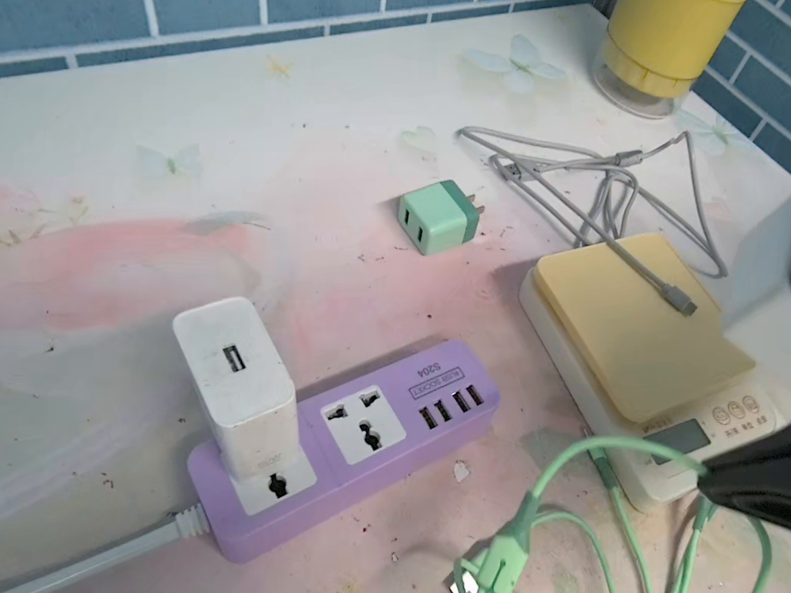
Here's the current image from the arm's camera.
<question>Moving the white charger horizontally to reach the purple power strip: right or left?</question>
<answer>right</answer>
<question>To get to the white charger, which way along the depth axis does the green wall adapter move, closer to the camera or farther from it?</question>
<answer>closer</answer>
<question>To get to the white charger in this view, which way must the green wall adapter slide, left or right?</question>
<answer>left</answer>
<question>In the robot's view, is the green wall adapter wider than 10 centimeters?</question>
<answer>nope</answer>
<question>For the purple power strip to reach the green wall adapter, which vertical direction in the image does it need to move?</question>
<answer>up</answer>
